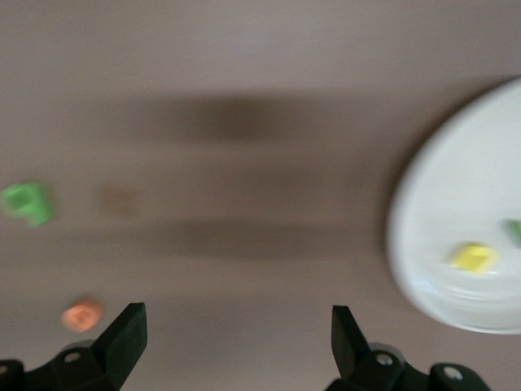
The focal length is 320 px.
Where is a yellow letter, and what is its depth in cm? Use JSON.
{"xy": [475, 257], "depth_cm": 24.2}
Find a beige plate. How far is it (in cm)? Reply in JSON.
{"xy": [457, 204], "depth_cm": 23.1}
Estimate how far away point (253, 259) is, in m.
0.258
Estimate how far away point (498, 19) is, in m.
0.192
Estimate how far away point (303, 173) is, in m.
0.230
